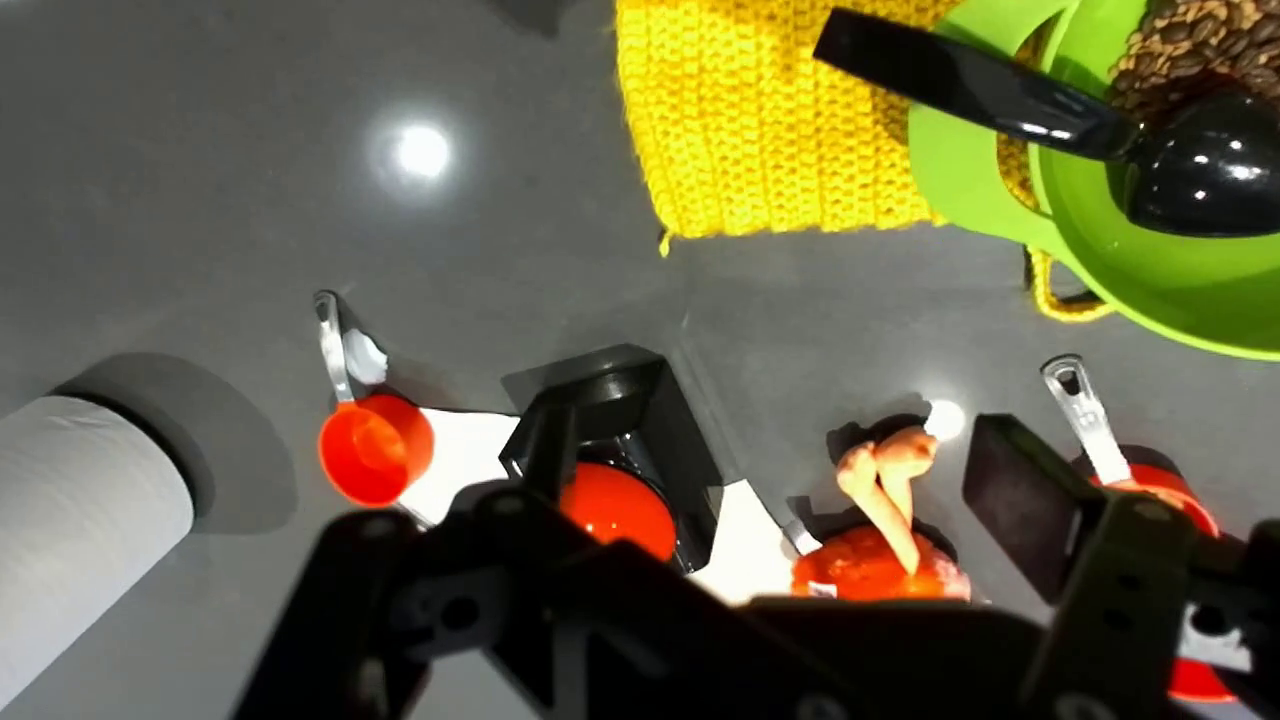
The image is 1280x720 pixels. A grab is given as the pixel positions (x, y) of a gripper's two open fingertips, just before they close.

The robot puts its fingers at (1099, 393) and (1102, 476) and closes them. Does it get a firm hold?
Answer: No

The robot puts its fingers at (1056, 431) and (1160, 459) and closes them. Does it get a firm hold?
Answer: No

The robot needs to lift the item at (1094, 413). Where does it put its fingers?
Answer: [[1071, 455], [1135, 422]]

